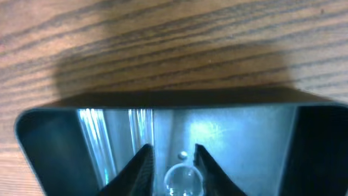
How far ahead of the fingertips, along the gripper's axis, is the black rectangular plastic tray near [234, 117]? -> About 4.0 centimeters
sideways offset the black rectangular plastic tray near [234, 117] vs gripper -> Right 4.2 centimeters
